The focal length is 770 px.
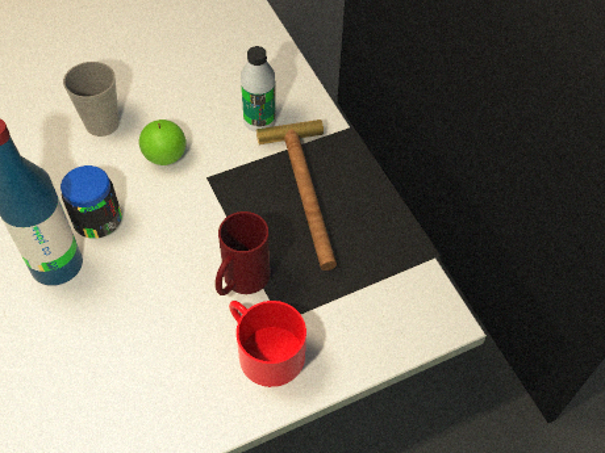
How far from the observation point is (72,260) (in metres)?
1.12

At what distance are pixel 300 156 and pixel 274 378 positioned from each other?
38.6cm

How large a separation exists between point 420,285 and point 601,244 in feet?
1.39

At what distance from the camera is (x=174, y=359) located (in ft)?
3.52

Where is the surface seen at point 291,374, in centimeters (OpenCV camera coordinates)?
(-1.5, 20.0, 103.9)

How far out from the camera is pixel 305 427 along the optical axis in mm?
1785

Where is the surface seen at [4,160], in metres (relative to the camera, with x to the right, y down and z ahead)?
(-0.356, -0.079, 0.937)

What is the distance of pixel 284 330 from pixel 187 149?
374mm

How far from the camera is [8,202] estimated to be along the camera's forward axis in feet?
3.20

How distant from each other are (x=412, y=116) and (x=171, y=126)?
839 mm

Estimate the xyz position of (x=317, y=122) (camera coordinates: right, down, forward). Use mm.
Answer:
(26, -174, 1289)

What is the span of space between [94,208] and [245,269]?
0.24 m

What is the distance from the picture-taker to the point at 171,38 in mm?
1436

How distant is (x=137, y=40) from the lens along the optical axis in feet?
4.70

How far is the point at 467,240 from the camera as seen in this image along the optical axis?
1859 millimetres

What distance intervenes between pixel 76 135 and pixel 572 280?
0.96 m

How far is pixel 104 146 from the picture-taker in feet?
4.22

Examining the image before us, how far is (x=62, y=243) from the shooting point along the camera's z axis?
1.08 metres
